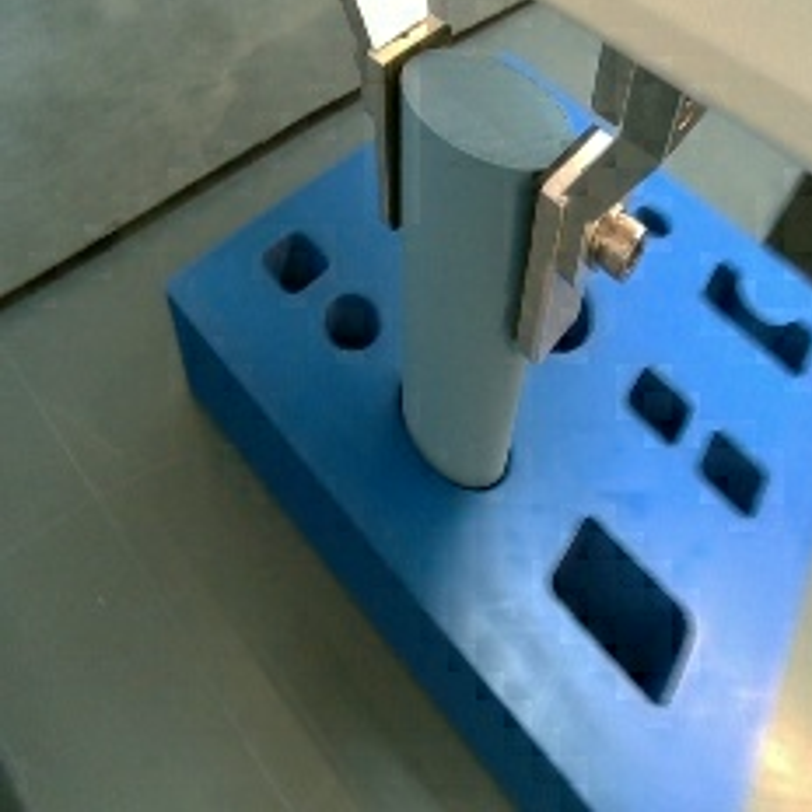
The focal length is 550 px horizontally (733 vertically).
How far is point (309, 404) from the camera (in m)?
0.20
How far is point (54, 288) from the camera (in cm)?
26.1
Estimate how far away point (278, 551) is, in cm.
21.9
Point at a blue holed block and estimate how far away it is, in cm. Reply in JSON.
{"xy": [610, 624], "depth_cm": 21.2}
